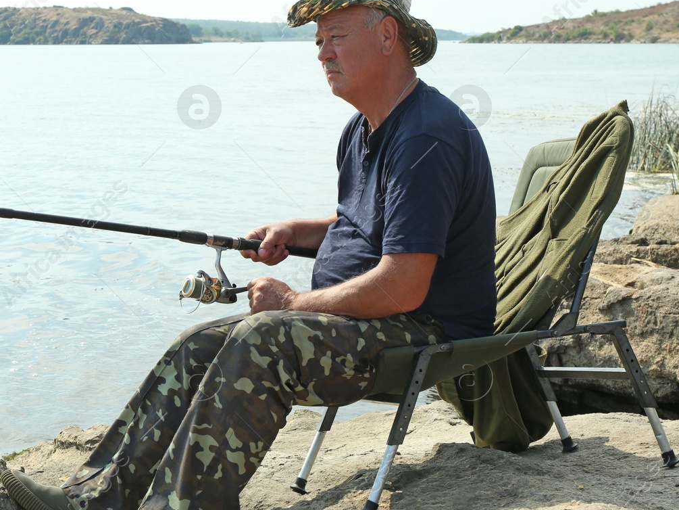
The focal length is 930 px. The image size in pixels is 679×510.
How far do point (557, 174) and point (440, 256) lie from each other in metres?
1.04

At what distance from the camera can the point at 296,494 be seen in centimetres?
377

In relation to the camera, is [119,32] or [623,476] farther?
[119,32]

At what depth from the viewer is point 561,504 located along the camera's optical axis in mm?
3016

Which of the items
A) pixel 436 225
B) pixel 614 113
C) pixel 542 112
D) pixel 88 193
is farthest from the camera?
pixel 542 112

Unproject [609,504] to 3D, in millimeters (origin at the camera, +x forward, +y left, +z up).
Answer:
(2964, -860, -795)

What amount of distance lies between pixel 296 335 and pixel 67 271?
23.7 ft

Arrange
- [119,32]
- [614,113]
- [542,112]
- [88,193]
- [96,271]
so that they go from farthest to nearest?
[119,32] > [542,112] > [88,193] > [96,271] > [614,113]

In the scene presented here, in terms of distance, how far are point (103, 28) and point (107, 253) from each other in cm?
3763

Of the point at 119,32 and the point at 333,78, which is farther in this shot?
the point at 119,32

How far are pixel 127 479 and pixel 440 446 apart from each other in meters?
1.40

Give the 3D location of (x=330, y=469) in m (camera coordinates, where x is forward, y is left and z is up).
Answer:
(4.06, 0.04, -0.94)

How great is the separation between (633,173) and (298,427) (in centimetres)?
1040

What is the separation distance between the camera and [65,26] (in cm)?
4480

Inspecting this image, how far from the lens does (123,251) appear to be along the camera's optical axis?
1067 cm

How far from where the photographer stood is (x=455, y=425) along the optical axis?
5.12 m

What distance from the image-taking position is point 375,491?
122 inches

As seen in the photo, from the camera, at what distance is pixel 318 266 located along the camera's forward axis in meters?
3.51

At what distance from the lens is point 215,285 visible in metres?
3.56

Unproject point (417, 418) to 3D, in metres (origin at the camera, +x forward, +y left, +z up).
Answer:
(5.39, -0.45, -0.95)

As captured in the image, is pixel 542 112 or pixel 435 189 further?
pixel 542 112

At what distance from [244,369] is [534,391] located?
1482mm

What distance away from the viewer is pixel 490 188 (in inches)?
132
